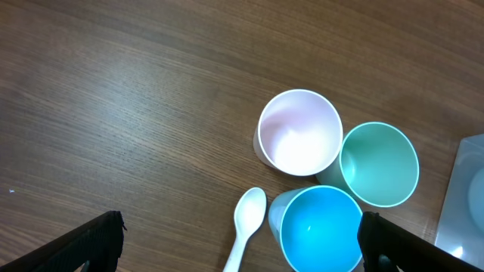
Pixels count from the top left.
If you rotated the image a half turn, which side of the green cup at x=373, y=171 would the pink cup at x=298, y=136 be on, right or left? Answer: Right.
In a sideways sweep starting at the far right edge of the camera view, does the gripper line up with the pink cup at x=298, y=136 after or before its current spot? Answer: Before.
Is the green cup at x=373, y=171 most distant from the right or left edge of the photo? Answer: Left.
